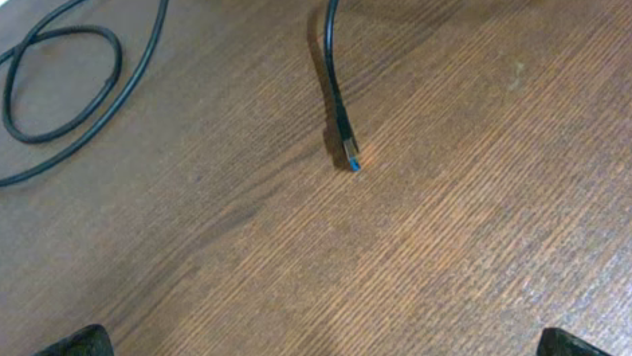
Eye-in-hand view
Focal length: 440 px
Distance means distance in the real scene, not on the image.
The straight-line distance between point <79, 298> and point <609, 294> is 26.8 cm.
The straight-line distance between point <125, 336> and point <454, 159> is 19.6 cm.
The straight-line distance between point <207, 164> and point <337, 161> is 8.4 cm.
Of point <609, 294> and point <125, 336>, the one nearer the lens is point <609, 294>.
For point <454, 159> versus point <207, 164>, closer to the camera is point <454, 159>.
The depth of point <79, 298> is 24.8 cm.
In camera coordinates, point <81, 292> has a depth of 25.0 cm.
The distance between the camera and point <337, 161> comes out to 24.8 cm.
